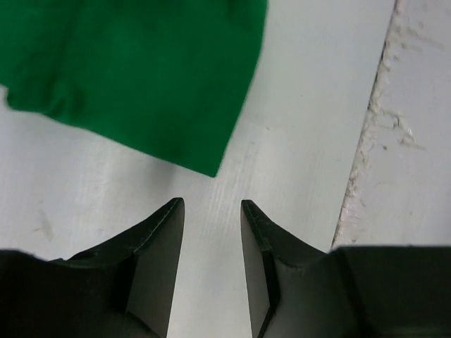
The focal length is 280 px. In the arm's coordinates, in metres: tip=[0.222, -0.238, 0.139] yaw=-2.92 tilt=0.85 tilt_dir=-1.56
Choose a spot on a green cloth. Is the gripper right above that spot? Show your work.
Green cloth: pixel (149, 74)
Going straight down, the gripper lands at: (188, 184)
Offset right in the image: about -0.036 m
Offset up in the image: about 0.097 m
Image right, in the arm's axes = (cos(yaw), sin(yaw)) = (cos(-2.92), sin(-2.92)) = (-0.976, -0.220)
Image up, in the arm's axes = (-sin(yaw), cos(yaw)) = (0.220, -0.976)
Move = offset right * image right + offset up * image up = -0.036 * (-0.976, -0.220) + 0.097 * (0.220, -0.976) = (0.056, -0.087) m
Goal = tip + move = (0.222, -0.238) + (0.056, -0.087) = (0.278, -0.325) m
Length of the move = sqrt(0.056^2 + (-0.087)^2) = 0.103 m
Lined up (within 0.02 m)? 0.103 >= 0.02, so no
